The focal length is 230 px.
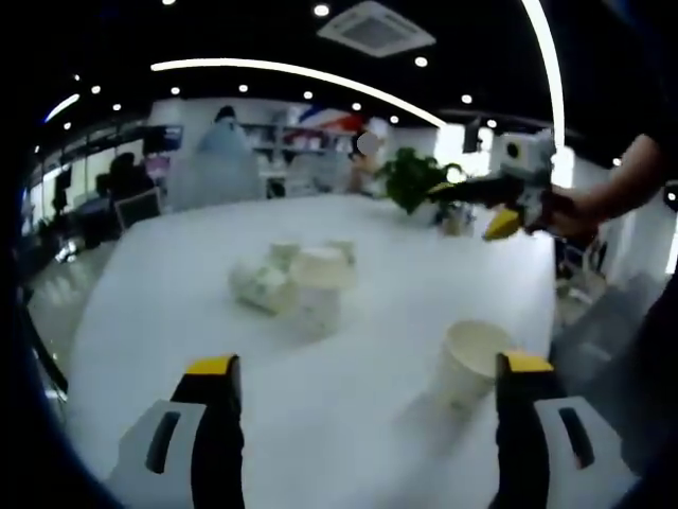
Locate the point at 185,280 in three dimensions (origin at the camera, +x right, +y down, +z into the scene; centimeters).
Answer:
(-33.4, 3.7, 33.1)

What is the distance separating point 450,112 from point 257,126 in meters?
4.29

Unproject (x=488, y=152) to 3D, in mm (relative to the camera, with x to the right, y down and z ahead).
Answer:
(3026, -2588, 4313)

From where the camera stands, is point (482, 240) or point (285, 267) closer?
point (285, 267)

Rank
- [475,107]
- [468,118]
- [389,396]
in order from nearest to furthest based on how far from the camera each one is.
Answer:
1. [389,396]
2. [475,107]
3. [468,118]

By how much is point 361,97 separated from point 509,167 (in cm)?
615.9

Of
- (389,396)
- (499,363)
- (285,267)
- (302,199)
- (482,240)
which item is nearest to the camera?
(499,363)

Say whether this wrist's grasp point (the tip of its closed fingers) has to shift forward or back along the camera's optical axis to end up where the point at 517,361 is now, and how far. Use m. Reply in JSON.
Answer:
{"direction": "back", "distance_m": 0.041}

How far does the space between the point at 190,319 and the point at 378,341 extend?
274mm

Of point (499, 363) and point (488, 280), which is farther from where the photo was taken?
point (488, 280)

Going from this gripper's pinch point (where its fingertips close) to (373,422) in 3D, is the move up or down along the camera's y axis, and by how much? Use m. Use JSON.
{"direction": "down", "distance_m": 0.103}

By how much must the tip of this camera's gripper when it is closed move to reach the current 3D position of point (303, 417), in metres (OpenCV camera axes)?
(-0.053, 0.097, 0.046)

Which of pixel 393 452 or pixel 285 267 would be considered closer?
pixel 393 452

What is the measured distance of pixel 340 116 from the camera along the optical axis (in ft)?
16.02

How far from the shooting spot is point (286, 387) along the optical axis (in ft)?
0.65

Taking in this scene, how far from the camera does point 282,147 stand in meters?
4.34

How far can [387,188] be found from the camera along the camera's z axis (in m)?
0.86

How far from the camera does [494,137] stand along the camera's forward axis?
410.4cm

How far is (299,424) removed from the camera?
0.531 ft

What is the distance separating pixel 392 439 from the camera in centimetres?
15.8

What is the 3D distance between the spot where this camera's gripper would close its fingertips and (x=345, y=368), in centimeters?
13.3

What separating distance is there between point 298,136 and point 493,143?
4594mm

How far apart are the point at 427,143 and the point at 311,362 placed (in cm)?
628.6

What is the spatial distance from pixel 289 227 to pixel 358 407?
1.927ft

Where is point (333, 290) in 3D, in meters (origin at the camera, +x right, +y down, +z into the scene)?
(-0.032, 0.033, 0.252)

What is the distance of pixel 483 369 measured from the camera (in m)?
0.16

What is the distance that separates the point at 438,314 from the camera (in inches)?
13.70
